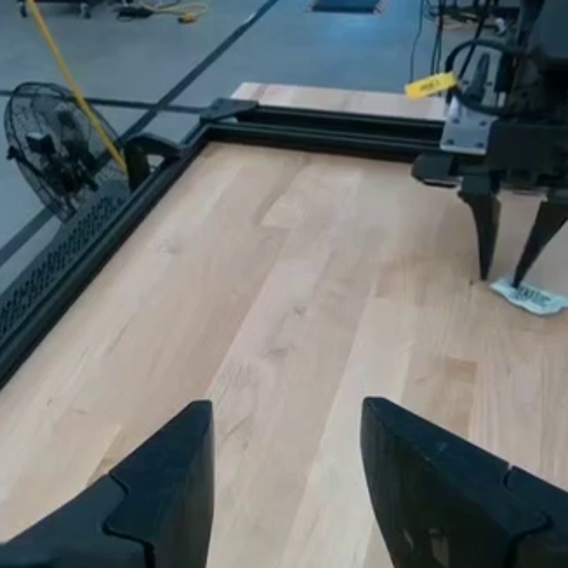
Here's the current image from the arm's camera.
- How much space is there between your fingertips and the green-and-white packet at x=537, y=301?
- Approx. 43.2 cm.
